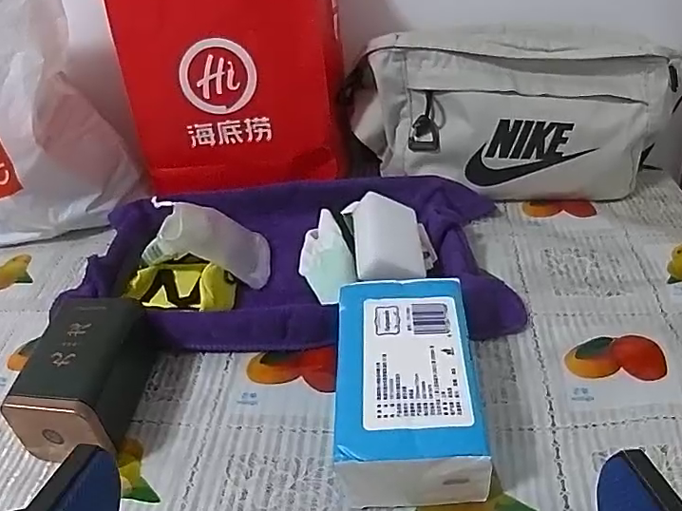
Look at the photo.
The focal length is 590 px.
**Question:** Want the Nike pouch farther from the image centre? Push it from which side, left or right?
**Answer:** Left.

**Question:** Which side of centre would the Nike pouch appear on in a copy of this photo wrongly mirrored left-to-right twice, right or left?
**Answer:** Right.

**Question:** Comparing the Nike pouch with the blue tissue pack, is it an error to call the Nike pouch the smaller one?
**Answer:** Yes.

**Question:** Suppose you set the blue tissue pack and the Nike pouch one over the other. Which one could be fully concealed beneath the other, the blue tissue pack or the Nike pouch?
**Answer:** The blue tissue pack.

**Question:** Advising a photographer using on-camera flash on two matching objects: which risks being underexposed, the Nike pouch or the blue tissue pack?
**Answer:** The Nike pouch.

